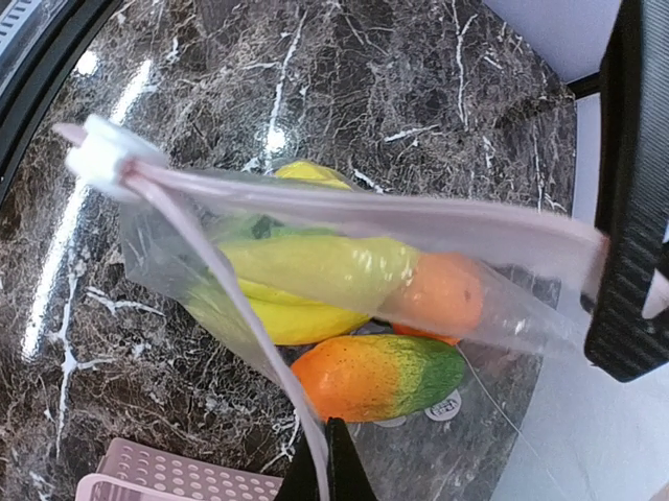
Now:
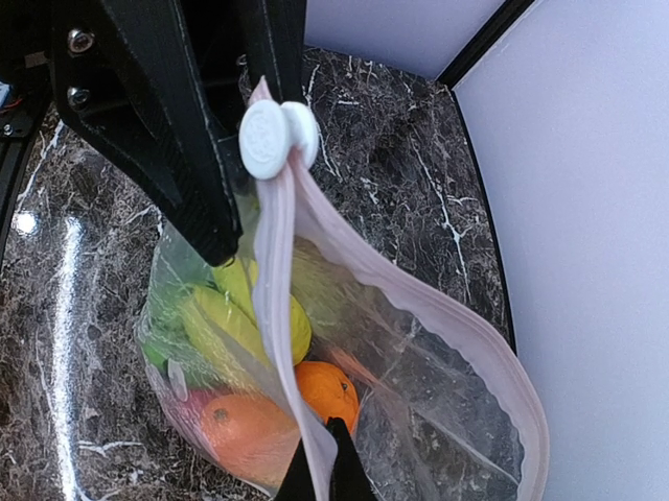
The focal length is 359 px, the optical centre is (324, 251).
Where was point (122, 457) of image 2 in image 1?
[134, 322]
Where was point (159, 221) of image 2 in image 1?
[280, 82]
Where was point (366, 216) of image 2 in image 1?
[476, 174]
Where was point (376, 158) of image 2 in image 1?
[501, 126]
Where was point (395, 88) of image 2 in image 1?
[534, 72]
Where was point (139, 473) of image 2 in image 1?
[146, 347]
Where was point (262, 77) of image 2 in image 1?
moved
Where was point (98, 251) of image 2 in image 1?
[201, 83]
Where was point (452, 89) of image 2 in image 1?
[576, 100]
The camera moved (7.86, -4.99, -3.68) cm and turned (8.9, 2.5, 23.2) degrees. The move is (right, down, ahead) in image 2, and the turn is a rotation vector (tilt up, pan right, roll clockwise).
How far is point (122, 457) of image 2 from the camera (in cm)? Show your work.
In image 1: (134, 322)
Lens distortion: too large to triangulate
Depth by eye ≈ 28.3 cm
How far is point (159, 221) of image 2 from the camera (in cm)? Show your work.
In image 1: (280, 82)
Lens distortion: too large to triangulate
Depth by eye ≈ 37.9 cm
